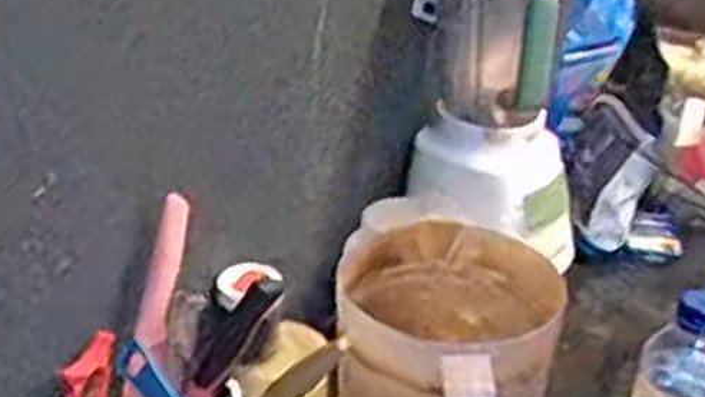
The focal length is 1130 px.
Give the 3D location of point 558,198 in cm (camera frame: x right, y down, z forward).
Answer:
(22.2, 0.0, 122.1)

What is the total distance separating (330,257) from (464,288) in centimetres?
27.0

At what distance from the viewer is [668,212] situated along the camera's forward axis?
1.32m

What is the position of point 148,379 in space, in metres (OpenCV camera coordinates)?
(-0.140, 0.124, 0.771)

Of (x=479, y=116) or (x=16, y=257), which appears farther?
(x=479, y=116)

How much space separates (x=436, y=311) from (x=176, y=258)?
203mm

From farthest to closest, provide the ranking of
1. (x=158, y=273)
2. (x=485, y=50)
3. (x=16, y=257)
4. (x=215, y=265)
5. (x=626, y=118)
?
(x=626, y=118), (x=485, y=50), (x=215, y=265), (x=158, y=273), (x=16, y=257)

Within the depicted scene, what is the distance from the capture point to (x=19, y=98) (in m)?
0.71

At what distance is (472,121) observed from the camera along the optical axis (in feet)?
3.83

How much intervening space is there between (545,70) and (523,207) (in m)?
0.18

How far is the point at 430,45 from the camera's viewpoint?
1.12 meters

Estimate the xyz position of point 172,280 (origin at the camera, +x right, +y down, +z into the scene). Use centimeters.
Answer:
(-13.4, 6.1, 84.1)

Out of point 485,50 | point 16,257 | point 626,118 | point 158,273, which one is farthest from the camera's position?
point 626,118

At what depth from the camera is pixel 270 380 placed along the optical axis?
973 mm

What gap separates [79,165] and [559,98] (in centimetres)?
70.2

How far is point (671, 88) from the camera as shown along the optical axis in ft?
4.35

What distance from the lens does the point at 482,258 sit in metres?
0.85

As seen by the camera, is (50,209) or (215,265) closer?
(50,209)

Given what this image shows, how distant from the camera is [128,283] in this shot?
2.682 feet

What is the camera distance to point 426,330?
874 millimetres

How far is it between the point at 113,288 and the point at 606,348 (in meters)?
0.63

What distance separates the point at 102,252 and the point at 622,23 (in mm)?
815

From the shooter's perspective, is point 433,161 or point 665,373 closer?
point 665,373
